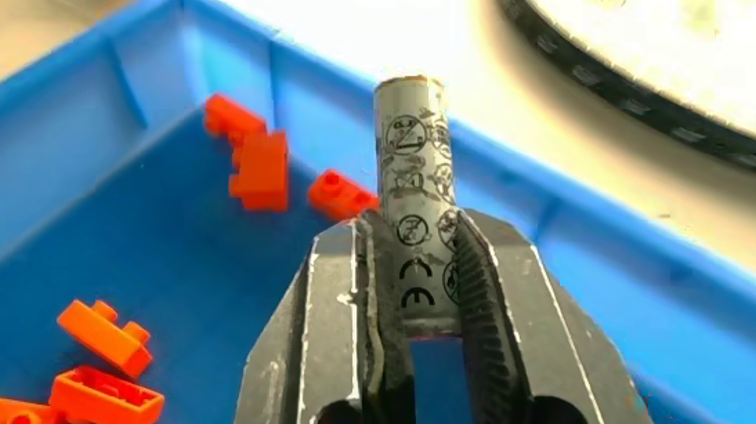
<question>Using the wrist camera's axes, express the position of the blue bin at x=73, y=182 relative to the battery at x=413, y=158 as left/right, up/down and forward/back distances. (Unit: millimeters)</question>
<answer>Left: 124 mm, down: 6 mm, forward: 115 mm.</answer>
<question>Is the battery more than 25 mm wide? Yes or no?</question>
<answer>No.</answer>
